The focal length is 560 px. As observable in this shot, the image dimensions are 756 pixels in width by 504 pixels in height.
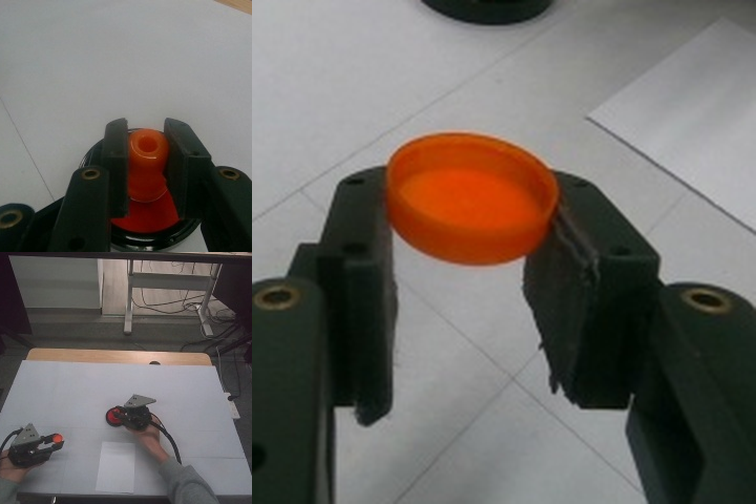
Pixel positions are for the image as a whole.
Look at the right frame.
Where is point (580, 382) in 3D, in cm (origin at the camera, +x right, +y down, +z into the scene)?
(1.2, 2.1, 9.1)

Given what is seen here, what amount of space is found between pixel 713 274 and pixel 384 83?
0.135 metres

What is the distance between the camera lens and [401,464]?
0.428 feet

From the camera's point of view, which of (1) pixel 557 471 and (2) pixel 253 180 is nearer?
(1) pixel 557 471

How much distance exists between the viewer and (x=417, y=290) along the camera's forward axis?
160 mm

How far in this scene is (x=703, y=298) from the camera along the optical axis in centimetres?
8.5

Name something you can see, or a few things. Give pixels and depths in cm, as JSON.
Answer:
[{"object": "orange cap", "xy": [472, 198], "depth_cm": 11.1}]

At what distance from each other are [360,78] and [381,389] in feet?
0.518

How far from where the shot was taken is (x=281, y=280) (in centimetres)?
7.8

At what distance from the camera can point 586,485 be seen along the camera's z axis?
0.451ft

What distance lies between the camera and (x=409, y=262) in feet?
0.542

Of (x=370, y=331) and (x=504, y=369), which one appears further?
(x=504, y=369)

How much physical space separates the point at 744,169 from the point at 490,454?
14.4cm

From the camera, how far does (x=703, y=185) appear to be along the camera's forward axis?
20.8 cm

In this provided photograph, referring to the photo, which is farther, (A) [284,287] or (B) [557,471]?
(B) [557,471]

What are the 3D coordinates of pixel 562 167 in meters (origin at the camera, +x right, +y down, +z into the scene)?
(0.020, -0.030, 0.201)

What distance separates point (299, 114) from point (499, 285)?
3.82 inches

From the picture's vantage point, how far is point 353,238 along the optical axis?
8.4 centimetres
